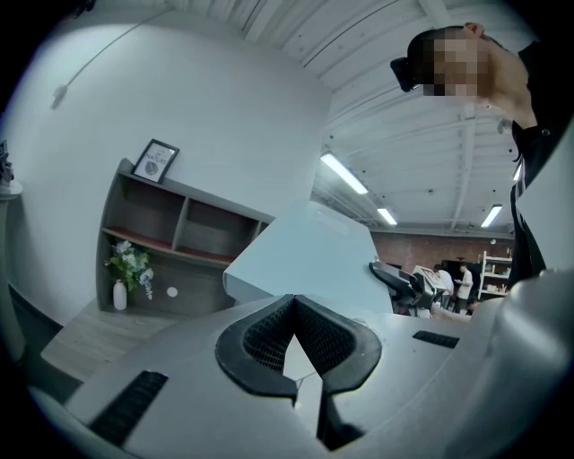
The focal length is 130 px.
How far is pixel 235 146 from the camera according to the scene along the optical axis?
0.63m

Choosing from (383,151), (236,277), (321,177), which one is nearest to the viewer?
(236,277)

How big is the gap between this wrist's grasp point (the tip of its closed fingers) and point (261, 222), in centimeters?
51.1

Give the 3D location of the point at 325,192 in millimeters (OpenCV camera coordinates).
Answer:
(994, -1014, 3594)

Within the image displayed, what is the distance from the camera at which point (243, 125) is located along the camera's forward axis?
0.64 m

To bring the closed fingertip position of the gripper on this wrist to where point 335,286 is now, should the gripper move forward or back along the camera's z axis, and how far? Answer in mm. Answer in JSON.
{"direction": "forward", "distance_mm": 63}

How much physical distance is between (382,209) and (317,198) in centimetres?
185.5

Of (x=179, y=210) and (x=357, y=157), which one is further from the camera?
(x=357, y=157)

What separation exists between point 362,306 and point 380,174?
9.528ft

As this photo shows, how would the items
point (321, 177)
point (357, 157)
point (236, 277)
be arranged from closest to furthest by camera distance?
point (236, 277) → point (357, 157) → point (321, 177)

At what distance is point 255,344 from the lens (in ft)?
0.20

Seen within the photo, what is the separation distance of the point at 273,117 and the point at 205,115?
1.397 feet

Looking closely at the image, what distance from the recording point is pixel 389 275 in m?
0.20

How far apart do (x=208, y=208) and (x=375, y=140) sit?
7.301ft

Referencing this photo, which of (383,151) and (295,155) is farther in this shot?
(383,151)

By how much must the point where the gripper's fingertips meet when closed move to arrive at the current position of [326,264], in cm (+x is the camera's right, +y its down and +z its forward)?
(5.2, 0.3, 9.5)

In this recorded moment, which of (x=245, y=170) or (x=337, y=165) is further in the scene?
(x=337, y=165)

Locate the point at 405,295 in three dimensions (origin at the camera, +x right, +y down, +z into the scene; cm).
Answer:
(21.3, 12.1, 18.7)

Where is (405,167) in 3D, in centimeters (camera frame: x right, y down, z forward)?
(199.9, -106.1, 177.6)

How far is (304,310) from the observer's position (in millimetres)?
93

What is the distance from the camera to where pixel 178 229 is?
42.1 cm

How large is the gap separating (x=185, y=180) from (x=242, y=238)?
395 millimetres

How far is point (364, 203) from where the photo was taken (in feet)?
11.56

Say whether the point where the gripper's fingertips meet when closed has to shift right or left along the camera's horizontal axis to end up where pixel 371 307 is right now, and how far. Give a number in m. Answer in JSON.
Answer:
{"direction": "right", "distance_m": 0.108}

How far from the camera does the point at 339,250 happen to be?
0.25 metres

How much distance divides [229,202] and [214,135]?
364 millimetres

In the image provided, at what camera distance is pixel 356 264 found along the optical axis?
22.8 centimetres
